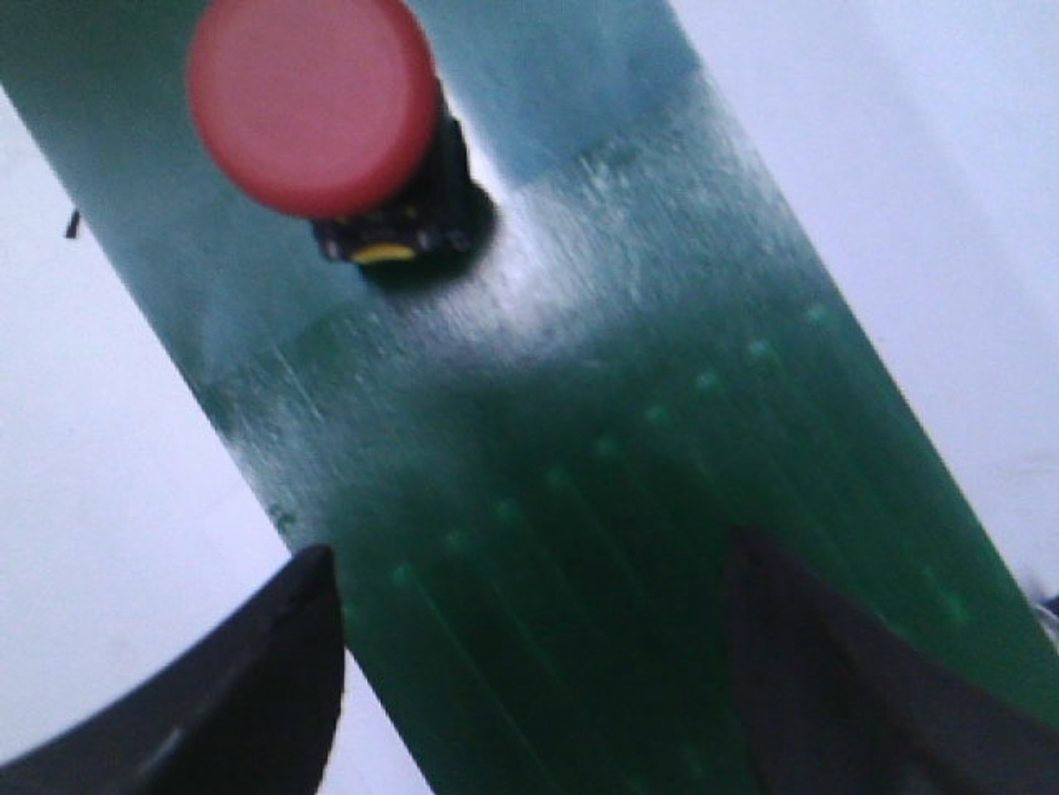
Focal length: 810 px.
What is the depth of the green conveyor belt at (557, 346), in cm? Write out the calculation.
Physical span ≈ 14.2 cm
Opposite edges: (274, 519), (786, 207)
Apparent span = √((786 − 274)² + (519 − 207)²) = 600 px
Depth = focal length × physical span / apparent span = 810 × 14.2 / 600 = 19.2 cm
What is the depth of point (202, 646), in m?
0.087
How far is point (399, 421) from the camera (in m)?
0.195
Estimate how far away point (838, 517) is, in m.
0.193
